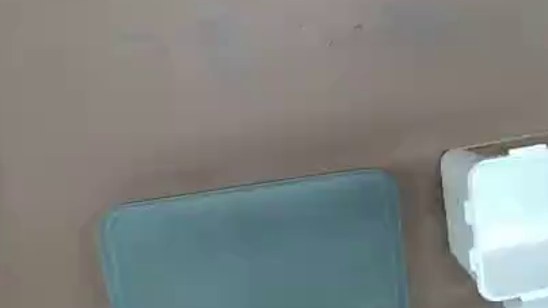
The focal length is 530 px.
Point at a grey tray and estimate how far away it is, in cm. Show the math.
Pixel: (255, 277)
Opposite edges: (109, 305), (405, 263)
Size in the image = sqrt((405 - 109)^2 + (305 - 263)^2) = 299 px
Physical size: about 35.7 cm
Distance from the camera = focal length * physical size / size in the image = 530 * 35.7 / 299 = 63.3 cm
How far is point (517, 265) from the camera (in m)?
0.583
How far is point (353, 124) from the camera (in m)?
0.599
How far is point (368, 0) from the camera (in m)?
0.573
